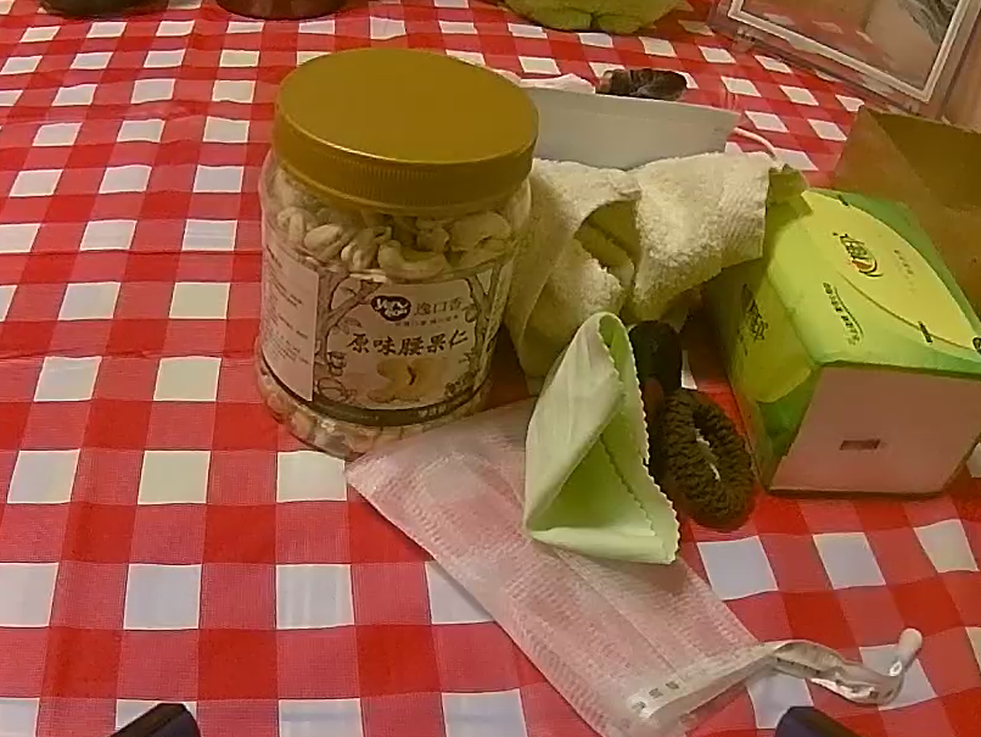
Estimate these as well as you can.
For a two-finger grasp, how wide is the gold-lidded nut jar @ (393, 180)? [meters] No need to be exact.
0.09 meters

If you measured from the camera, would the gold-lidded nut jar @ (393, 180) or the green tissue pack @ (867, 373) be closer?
The gold-lidded nut jar

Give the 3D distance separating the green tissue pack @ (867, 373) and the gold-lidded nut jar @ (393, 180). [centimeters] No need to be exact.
19 centimeters

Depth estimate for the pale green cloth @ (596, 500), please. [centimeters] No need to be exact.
31 centimeters

